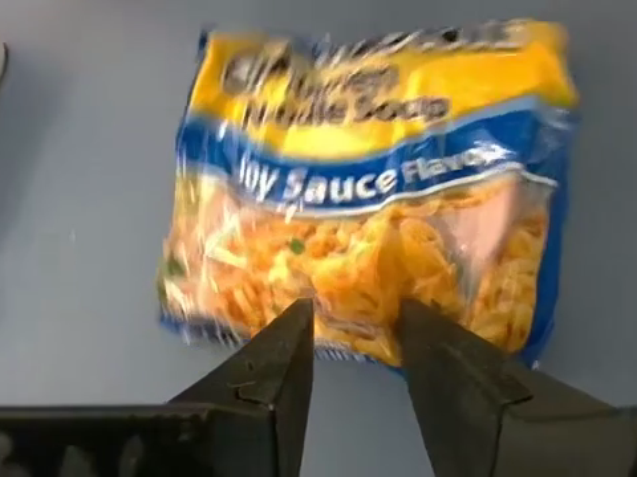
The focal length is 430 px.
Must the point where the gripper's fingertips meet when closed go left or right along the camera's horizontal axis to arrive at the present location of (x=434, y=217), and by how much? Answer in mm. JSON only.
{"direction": "right", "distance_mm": 18}

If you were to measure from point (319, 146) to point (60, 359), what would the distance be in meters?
0.157

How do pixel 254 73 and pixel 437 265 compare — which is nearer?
pixel 437 265

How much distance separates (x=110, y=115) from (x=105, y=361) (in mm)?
120

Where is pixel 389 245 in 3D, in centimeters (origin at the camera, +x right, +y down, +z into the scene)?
(1.7, 0.2, 10.4)

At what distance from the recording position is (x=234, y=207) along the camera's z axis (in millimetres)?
127

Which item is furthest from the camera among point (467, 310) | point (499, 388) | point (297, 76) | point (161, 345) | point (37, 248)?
point (37, 248)

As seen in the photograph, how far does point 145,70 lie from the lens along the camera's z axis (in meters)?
0.214

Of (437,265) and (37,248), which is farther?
(37,248)

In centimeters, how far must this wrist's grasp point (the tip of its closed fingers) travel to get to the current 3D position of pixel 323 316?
0.9

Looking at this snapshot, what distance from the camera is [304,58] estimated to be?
0.135 m

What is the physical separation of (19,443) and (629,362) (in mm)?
133

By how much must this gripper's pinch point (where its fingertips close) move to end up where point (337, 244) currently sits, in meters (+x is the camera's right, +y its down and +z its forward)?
(-0.005, -0.019, 0.002)

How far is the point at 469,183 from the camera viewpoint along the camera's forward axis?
0.343 ft

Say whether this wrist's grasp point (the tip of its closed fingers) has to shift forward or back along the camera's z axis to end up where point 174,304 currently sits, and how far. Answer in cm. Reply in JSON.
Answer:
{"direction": "forward", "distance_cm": 2.7}

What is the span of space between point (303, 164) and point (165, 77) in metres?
0.125

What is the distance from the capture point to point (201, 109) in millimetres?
140

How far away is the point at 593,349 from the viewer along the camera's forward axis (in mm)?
116

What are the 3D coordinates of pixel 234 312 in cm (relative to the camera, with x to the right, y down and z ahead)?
(-2.4, 2.1, 12.2)

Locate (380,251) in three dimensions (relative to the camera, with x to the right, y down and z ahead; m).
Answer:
(0.015, 0.003, 0.104)

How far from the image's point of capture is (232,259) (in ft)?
0.403

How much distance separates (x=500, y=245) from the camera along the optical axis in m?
0.101

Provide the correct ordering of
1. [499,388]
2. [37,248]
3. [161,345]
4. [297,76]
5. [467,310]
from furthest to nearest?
[37,248]
[161,345]
[297,76]
[467,310]
[499,388]

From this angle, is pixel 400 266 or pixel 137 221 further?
pixel 137 221

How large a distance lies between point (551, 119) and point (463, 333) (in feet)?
0.202

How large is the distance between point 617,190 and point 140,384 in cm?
18.0

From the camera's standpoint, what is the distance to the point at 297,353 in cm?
7.6
